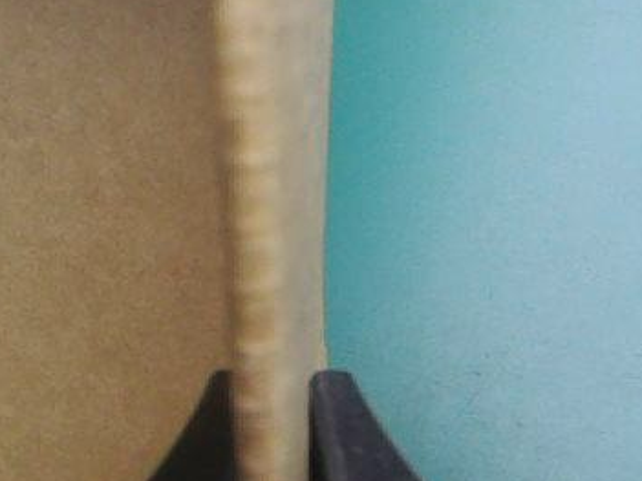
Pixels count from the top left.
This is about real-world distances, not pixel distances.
The distance from the point at (366, 33) to the point at (529, 35) is 8.9 centimeters.
The extra depth of the point at (414, 52) over the point at (269, 361) is 40.3 centimeters.
The point at (529, 35) lies at roughly 49.2 centimeters from the camera.
